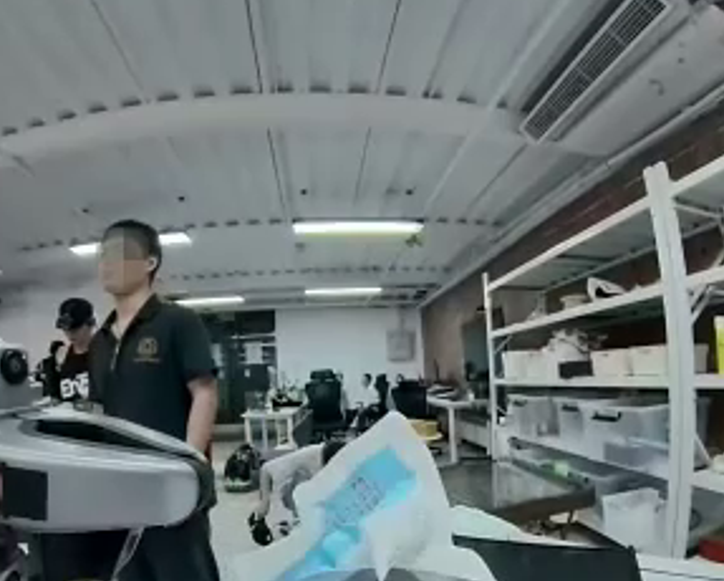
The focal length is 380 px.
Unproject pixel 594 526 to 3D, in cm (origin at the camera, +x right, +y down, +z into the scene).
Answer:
(134.8, 130.5, 168.7)

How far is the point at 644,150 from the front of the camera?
2.314 m

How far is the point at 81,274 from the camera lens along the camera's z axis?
14.968 ft

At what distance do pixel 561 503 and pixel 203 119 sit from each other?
9.176ft

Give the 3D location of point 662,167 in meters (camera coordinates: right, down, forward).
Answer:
(1.380, -0.641, 1.520)

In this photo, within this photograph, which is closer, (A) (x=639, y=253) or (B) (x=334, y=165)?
(A) (x=639, y=253)

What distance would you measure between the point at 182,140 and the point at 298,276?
9.957ft

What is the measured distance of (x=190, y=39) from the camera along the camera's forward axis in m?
1.924

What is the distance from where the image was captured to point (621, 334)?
8.041 ft

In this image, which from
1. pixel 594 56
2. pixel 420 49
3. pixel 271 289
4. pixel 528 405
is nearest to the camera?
pixel 594 56

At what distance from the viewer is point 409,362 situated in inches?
237.39

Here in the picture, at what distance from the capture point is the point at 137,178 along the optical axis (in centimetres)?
312.5

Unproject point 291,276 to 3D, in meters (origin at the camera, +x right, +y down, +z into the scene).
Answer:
(-1.027, -0.214, 5.596)

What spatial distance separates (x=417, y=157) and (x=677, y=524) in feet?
10.245

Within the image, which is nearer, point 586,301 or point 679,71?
point 679,71

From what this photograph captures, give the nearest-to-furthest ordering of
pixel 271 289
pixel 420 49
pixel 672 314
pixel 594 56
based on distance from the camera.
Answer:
pixel 672 314 → pixel 594 56 → pixel 420 49 → pixel 271 289

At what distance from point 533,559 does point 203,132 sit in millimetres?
2787

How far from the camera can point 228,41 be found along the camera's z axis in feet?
6.532

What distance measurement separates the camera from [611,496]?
1.577m

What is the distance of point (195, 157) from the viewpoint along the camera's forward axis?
2.993m

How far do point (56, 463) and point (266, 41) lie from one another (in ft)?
8.035

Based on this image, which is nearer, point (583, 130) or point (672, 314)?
point (672, 314)

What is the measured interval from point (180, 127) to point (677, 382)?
308.4 centimetres
